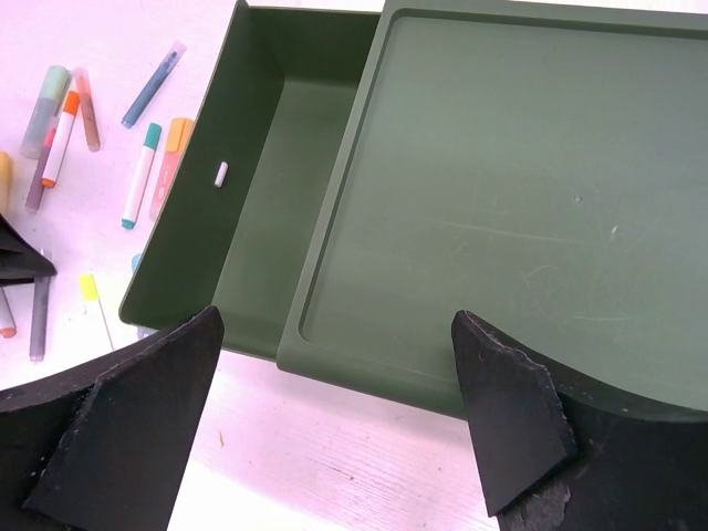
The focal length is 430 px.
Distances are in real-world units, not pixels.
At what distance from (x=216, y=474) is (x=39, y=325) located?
9.83 inches

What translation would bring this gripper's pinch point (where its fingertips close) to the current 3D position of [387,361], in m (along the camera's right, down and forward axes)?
(0.019, 0.017, 0.016)

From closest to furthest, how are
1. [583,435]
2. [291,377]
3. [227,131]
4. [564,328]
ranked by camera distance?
1. [583,435]
2. [564,328]
3. [227,131]
4. [291,377]

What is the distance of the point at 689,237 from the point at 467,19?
13.4 cm

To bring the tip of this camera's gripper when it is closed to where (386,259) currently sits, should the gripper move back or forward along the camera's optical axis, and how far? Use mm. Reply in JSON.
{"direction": "forward", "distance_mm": 28}

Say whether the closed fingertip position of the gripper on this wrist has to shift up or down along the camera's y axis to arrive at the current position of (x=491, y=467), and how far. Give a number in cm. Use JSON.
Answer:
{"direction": "down", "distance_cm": 3.3}

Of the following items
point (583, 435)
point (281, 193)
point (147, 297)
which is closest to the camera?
point (583, 435)

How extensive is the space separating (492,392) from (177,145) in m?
0.451

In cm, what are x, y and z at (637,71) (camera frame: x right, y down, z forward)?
(11.9, -8.4, 17.9)

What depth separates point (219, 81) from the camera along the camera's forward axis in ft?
0.768

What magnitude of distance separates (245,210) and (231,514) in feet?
0.877

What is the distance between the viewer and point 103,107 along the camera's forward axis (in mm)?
509

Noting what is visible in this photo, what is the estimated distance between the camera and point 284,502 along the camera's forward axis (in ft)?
1.192

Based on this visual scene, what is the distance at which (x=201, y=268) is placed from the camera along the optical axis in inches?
9.71

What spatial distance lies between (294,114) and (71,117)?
382 mm

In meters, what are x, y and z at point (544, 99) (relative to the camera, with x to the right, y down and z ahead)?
(0.082, -0.074, 0.184)

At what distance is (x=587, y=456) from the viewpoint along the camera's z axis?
0.066 m

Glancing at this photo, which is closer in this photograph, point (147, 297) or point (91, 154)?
point (147, 297)

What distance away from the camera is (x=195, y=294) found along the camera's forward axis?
24.5cm

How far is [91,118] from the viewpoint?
502 mm

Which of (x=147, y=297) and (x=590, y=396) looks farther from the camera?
(x=147, y=297)

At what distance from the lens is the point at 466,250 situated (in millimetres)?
172

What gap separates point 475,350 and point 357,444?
27.2 centimetres

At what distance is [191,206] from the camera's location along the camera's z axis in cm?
23.1

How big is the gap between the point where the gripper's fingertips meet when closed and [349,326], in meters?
0.023

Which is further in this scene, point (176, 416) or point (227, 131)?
point (227, 131)

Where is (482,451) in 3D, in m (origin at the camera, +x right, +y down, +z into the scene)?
(0.035, 0.049, 0.117)
